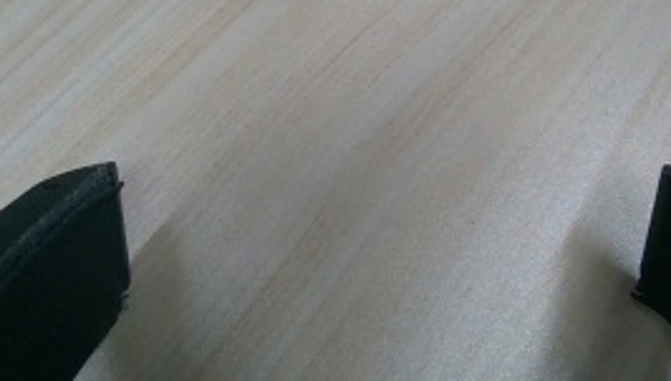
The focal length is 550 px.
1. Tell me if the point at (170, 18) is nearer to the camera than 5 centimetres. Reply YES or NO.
NO.
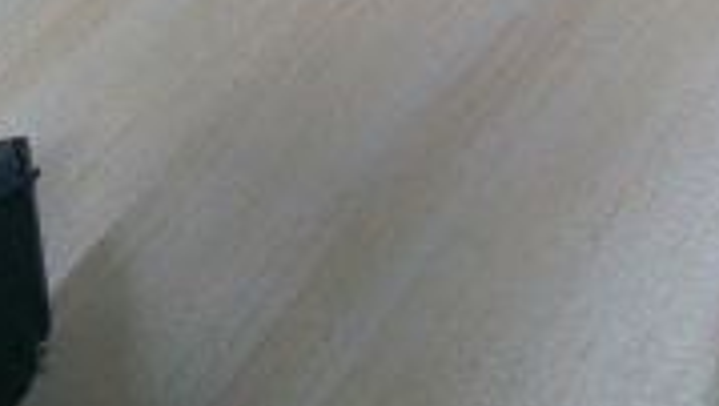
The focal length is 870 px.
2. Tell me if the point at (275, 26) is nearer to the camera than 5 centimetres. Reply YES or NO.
NO.
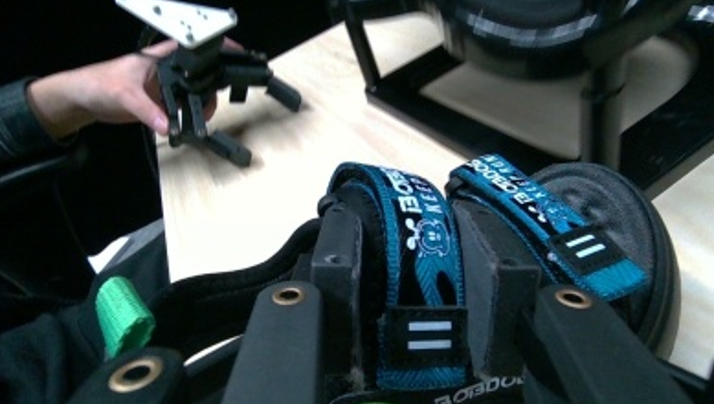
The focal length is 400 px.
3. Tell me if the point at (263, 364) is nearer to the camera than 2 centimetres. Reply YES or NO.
NO.
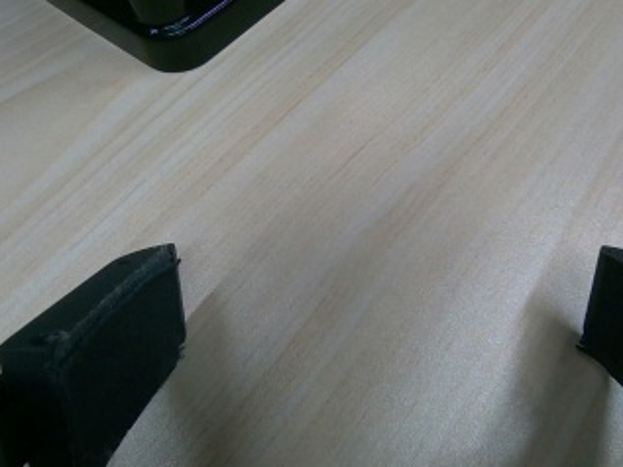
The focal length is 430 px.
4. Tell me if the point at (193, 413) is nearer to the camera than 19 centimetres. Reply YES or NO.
YES.
